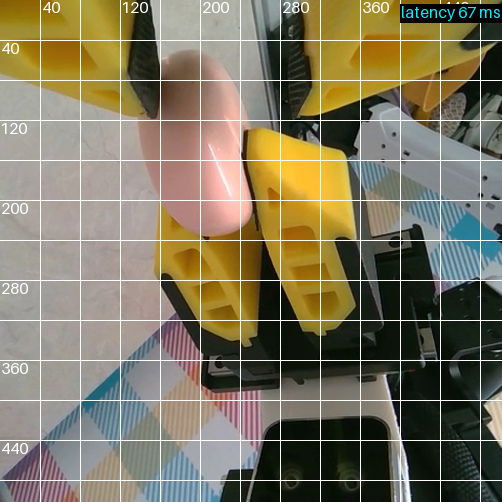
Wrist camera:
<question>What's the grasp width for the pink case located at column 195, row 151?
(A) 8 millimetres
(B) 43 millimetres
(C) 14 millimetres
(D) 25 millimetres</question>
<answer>D</answer>
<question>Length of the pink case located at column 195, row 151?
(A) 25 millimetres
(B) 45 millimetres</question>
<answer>B</answer>
